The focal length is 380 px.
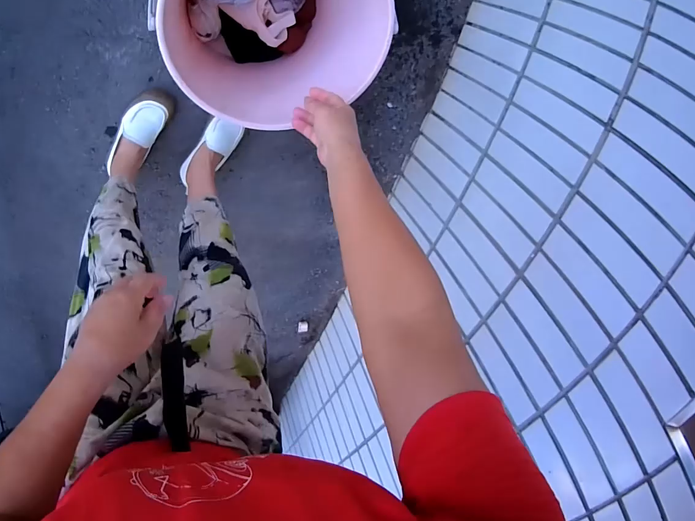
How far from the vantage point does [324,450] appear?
1464 millimetres

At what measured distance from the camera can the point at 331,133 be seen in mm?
432

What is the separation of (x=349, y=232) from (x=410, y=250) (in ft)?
0.224

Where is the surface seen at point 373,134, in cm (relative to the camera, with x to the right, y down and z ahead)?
(7.7, -33.9, 98.9)

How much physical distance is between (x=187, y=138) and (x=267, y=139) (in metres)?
0.203

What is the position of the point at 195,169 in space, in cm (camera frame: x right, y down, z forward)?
(-33.2, -20.1, 77.3)

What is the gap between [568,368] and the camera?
0.608m

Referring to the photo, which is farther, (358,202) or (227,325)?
(227,325)

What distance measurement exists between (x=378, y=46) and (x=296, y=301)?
97.8 centimetres

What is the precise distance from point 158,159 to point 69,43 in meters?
0.372

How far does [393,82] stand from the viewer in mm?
901

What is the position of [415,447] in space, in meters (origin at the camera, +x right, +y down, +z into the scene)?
(0.051, 0.129, 0.238)

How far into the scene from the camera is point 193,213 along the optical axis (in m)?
0.715

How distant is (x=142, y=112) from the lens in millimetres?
688

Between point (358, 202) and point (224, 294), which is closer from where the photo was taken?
point (358, 202)

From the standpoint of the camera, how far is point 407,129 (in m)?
1.010

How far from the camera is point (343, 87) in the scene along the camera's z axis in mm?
587

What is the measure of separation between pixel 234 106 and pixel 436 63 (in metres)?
0.621

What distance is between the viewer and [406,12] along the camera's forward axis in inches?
30.40

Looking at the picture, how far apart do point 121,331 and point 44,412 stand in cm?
10.8
